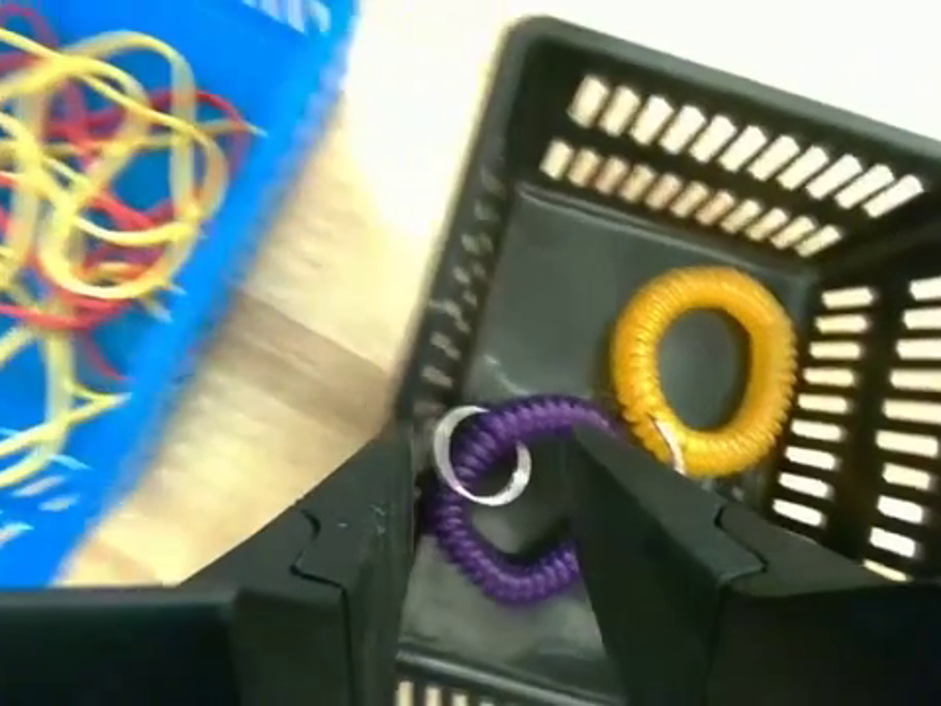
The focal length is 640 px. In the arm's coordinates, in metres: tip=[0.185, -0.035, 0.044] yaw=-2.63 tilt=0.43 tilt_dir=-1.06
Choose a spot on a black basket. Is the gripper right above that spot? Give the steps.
Black basket: pixel (916, 257)
Where the gripper would land: (486, 441)
Error right in the picture ≈ 0.096 m
Error up in the picture ≈ 0.042 m
Picture right, in the arm's axes = (cos(yaw), sin(yaw)) = (cos(-2.63), sin(-2.63)) = (-0.872, -0.490)
Picture up, in the arm's axes = (-sin(yaw), cos(yaw)) = (0.490, -0.872)
Move = error right × picture right + error up × picture up = 0.096 × (-0.872, -0.490) + 0.042 × (0.490, -0.872) = (-0.063, -0.084) m
New position = tip + move = (0.185, -0.035) + (-0.063, -0.084) = (0.122, -0.119) m
Length of the move = √((-0.063)² + (-0.084)²) = 0.105 m
Lined up (within 0.02 m)? 0.105 ≥ 0.02, so no
